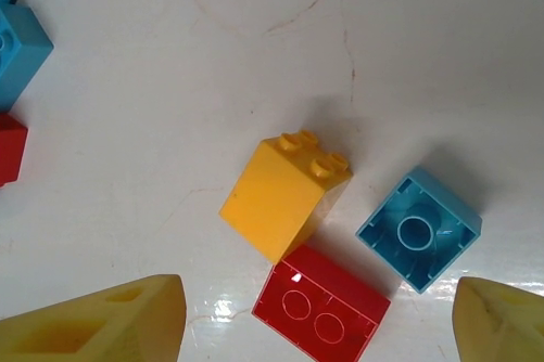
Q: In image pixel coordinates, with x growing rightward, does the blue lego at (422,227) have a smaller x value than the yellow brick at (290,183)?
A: No.
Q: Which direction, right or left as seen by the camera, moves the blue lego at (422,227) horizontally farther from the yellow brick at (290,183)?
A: Right.
